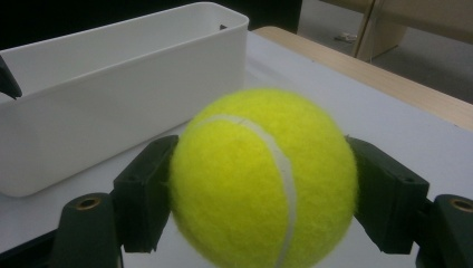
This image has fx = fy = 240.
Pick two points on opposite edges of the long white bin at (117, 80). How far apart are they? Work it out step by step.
Real size ≈ 13.0 cm
Opposite edges: (104, 26), (133, 145)
Size in the image = sqrt((133 - 104)^2 + (145 - 26)^2) = 122 px
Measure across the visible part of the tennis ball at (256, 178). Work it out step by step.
Real size ≈ 6.0 cm
Opposite edges: (170, 178), (356, 178)
Size in the image = 356 - 170 = 186 px
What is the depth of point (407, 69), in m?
1.605
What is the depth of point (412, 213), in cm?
6.7
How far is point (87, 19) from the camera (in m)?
0.961
